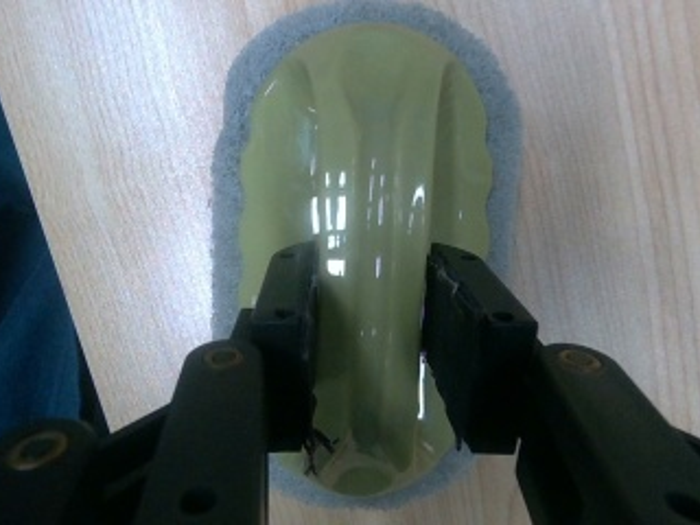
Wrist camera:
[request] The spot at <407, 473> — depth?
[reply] 9.4 centimeters
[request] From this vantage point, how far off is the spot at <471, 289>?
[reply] 8.2 centimeters
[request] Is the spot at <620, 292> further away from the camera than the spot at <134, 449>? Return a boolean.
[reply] True
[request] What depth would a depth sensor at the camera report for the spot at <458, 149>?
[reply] 10.2 centimeters
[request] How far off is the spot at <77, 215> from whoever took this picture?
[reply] 14.2 centimeters
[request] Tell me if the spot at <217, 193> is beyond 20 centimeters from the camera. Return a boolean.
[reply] False
